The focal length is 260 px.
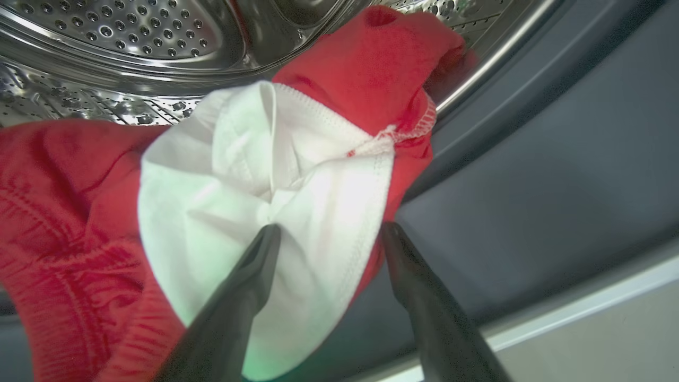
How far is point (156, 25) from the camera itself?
0.267 meters

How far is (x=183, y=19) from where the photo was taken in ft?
0.877

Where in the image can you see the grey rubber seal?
[530, 201]

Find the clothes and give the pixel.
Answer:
[254, 175]

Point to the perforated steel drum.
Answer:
(133, 43)

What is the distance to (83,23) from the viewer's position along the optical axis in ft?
0.804

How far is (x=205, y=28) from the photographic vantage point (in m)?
0.277
